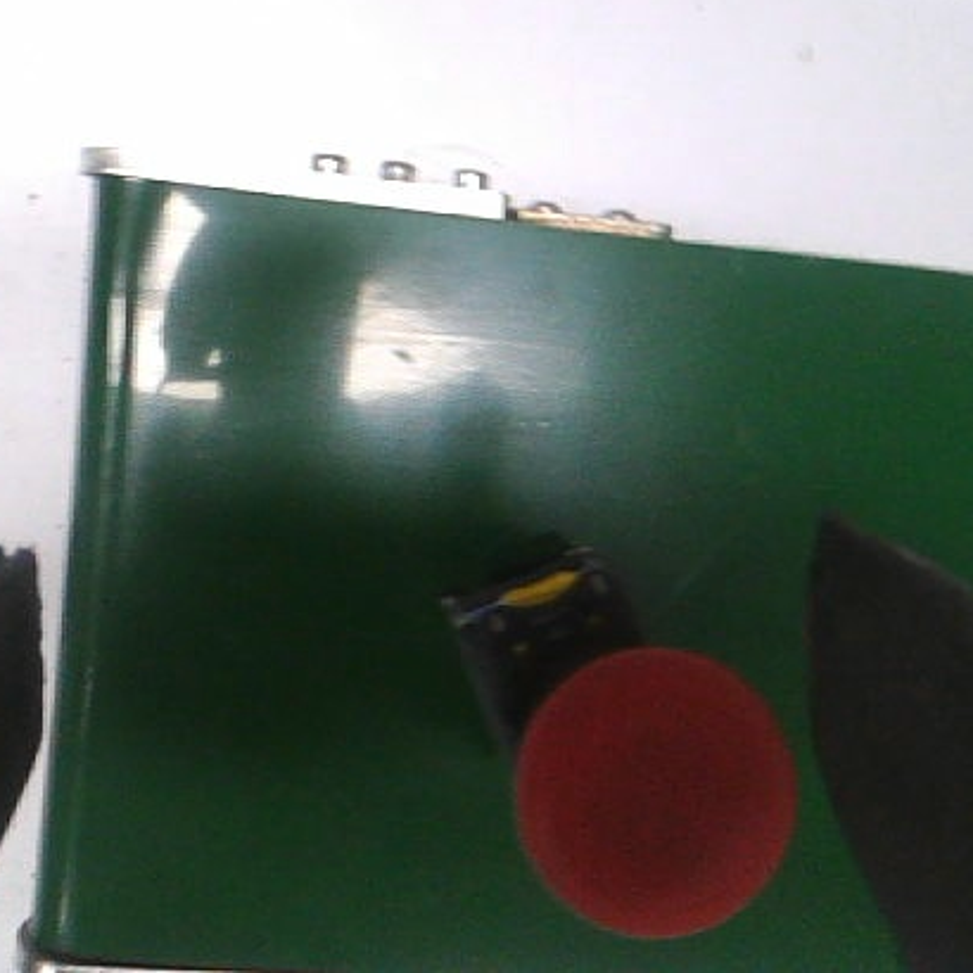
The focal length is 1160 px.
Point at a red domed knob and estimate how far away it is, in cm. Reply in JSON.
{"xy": [656, 777], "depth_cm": 16.3}
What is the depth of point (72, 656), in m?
0.22
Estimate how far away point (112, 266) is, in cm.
21.5
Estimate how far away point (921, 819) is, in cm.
8.9
